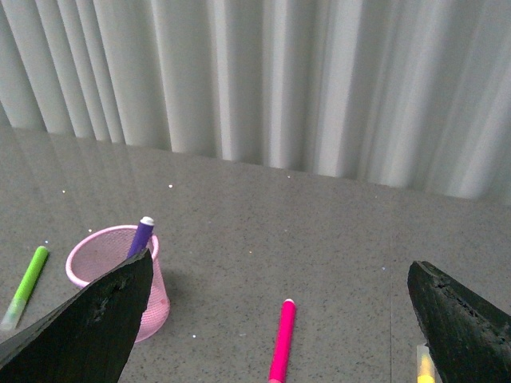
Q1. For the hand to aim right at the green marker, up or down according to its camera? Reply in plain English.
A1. For the jaws to point directly at the green marker, the camera frame direction is down.

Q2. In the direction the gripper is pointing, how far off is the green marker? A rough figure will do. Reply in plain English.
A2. The remaining forward travel before the fingers are even with the green marker is 8 inches.

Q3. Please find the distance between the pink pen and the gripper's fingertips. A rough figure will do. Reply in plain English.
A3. From the fingertips, the distance to the pink pen comes to 11 inches.

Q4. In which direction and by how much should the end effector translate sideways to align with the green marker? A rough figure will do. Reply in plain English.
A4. The left/right displacement of the green marker relative to the tool tip is 12 inches left.

